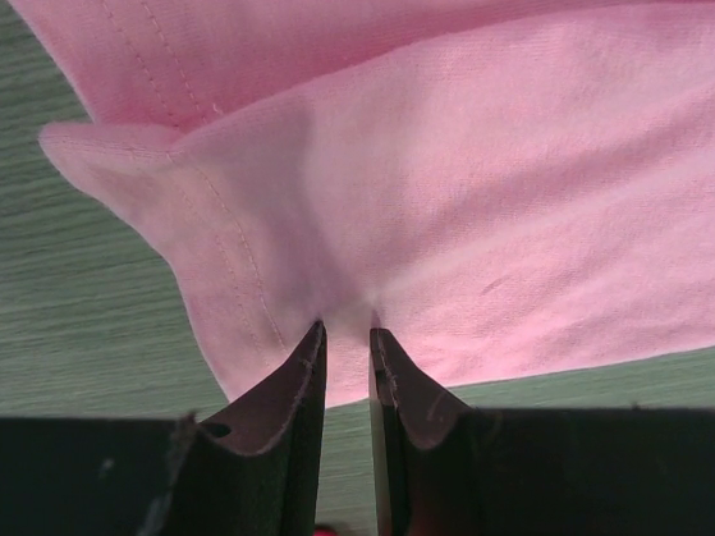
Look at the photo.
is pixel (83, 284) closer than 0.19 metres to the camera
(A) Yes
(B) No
(A) Yes
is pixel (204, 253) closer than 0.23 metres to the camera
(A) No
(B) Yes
(B) Yes
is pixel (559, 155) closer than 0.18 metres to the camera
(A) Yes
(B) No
(A) Yes
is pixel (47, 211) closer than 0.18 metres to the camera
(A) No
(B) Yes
(B) Yes
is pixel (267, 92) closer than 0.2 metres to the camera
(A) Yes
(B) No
(A) Yes
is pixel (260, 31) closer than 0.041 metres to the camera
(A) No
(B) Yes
(A) No
